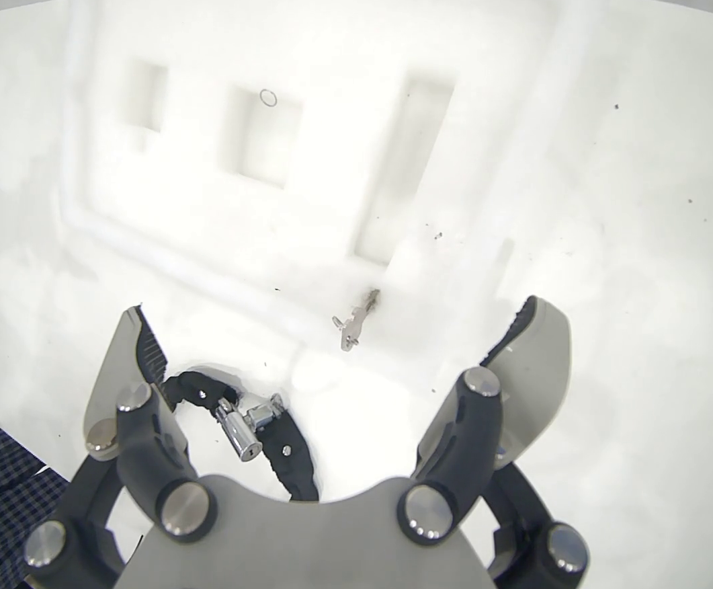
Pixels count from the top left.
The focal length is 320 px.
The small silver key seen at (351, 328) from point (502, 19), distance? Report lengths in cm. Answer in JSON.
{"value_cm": 15.7}
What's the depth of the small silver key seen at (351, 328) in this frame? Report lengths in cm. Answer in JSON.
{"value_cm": 18.2}
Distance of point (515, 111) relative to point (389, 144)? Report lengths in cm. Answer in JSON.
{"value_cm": 5.6}
